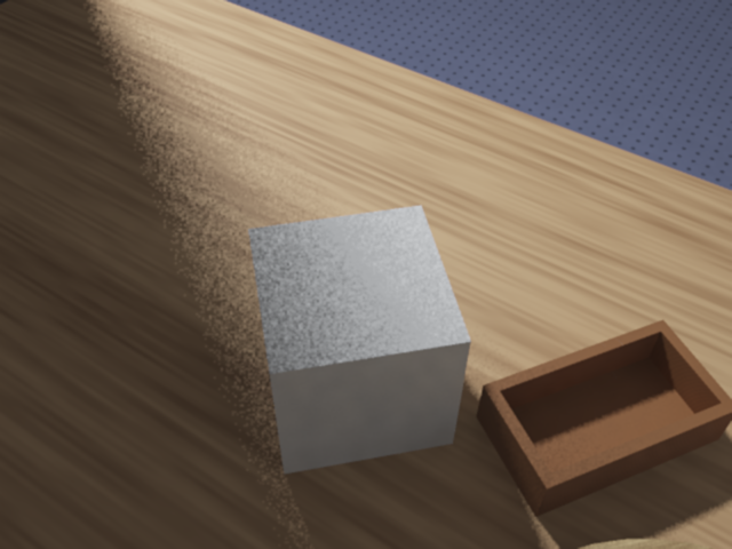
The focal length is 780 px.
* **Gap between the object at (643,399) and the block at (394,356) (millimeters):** 11mm
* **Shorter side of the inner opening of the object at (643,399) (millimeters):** 31mm
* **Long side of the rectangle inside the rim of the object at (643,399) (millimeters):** 63mm
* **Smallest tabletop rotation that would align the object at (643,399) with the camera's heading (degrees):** 67 degrees
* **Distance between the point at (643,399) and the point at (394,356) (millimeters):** 103mm
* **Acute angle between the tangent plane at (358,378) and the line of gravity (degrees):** 0 degrees
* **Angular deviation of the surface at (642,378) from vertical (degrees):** 90 degrees
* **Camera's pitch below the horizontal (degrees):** 48 degrees
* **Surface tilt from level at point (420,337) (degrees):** 0 degrees
